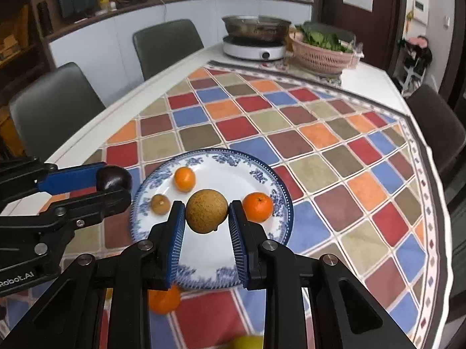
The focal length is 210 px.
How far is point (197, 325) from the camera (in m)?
0.16
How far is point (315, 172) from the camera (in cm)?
30.4
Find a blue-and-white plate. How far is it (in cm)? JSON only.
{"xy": [235, 174], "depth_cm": 31.0}
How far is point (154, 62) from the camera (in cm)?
78.7
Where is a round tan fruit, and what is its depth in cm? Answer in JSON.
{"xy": [206, 210], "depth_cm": 11.2}
